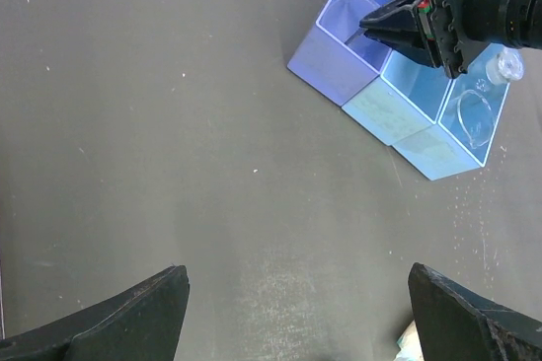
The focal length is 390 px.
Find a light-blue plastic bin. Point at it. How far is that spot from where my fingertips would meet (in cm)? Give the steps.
Where the fingertips would meet: at (296, 275), depth ≈ 14.9 cm
Light-blue plastic bin: at (409, 107), depth ≈ 36.7 cm
Forward = object depth - fingertip depth = 36.7 - 14.9 = 21.8 cm
Right of the fingertips ≈ 10.9 cm
Down from the fingertips ≈ -13.2 cm
Straight-line distance = √(forward² + right² + down²) = √(21.8² + 10.9² + (-13.2)²) = 27.7 cm
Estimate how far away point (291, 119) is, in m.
0.388
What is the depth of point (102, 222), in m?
0.297
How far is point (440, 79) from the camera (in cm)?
41.2
